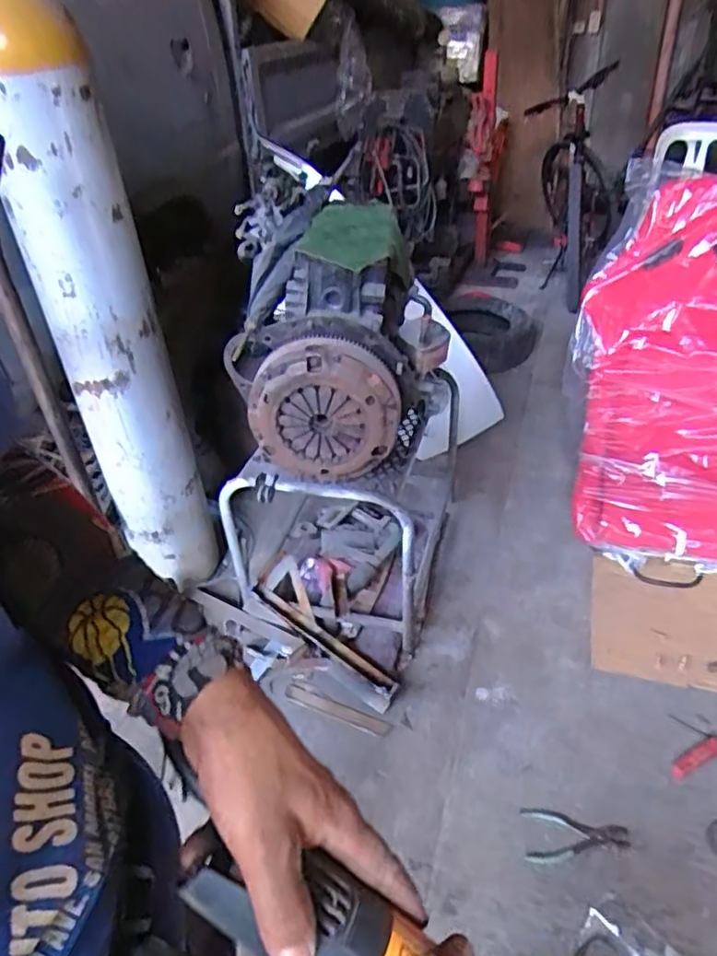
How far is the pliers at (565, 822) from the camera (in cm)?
125.5
